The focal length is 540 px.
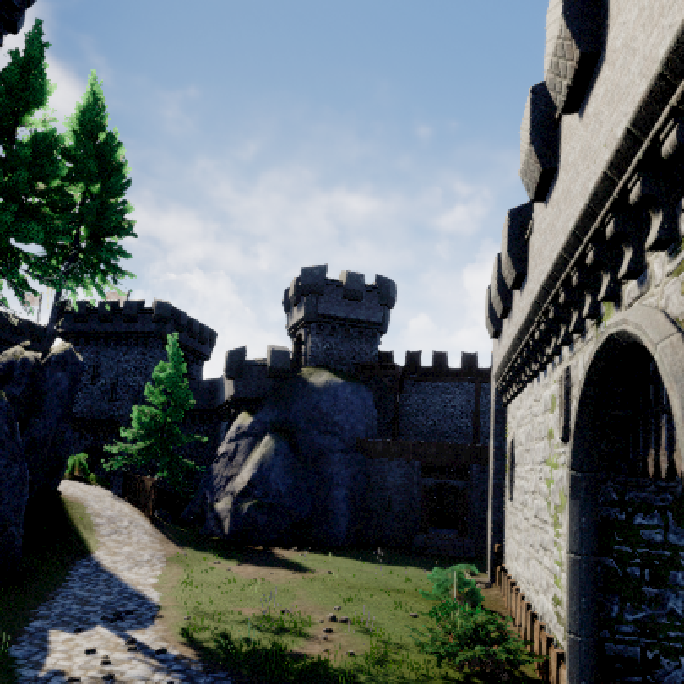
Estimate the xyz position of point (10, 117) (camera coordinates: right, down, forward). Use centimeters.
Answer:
(-1205, -803, 1994)

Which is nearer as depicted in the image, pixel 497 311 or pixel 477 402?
pixel 497 311

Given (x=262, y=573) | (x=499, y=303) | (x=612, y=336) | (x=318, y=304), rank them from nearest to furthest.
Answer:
1. (x=612, y=336)
2. (x=499, y=303)
3. (x=262, y=573)
4. (x=318, y=304)

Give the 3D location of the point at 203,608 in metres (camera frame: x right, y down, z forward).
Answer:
(-4.04, 7.82, 14.86)

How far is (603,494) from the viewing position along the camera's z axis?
9.62 meters

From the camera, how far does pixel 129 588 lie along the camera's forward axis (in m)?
16.5

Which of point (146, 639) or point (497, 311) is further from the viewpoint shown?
point (497, 311)

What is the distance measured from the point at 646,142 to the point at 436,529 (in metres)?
28.6

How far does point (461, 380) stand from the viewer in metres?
37.6

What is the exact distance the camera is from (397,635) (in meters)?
13.8

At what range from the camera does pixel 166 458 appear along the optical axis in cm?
3133

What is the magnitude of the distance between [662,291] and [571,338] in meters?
4.63

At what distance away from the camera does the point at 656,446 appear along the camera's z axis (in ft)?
27.1

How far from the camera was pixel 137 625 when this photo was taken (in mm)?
12916

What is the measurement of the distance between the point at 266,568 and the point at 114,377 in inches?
1247

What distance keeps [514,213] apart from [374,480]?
62.7 ft

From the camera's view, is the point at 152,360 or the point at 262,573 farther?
the point at 152,360

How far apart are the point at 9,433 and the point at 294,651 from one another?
10967 millimetres

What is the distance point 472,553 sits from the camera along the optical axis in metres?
27.0

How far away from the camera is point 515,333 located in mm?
15838

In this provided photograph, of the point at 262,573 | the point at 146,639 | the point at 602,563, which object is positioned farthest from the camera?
the point at 262,573

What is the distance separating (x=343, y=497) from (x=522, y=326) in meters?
17.5

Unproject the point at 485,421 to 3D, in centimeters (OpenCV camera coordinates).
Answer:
(966, 559, 3678)
